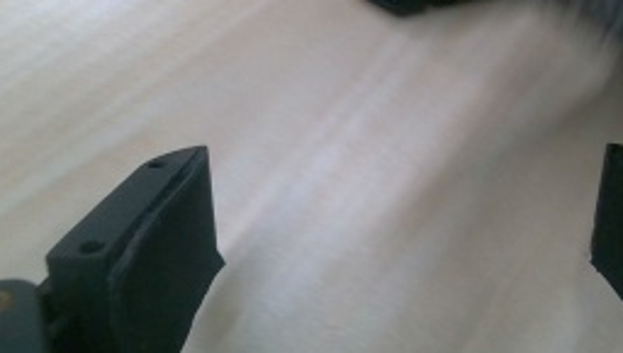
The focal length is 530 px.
Tell me whether point [354, 52] is closer to the camera than point [62, 198].
No.

Tell me whether point [422, 83] is closer to the camera than point [366, 249].
No.

Tell me whether point [388, 315] is closer to the camera than point [317, 74].
Yes.

What is the direct line distance between point [62, 198] and point [354, 52]?
8.4 cm.

how far away is point [388, 315] from point [317, 74]
6.7 cm.

Find the distance between point [315, 98] and the camera.
14.3 cm.

What distance is there between point [366, 249] and point [315, 98]?
4.4 cm.

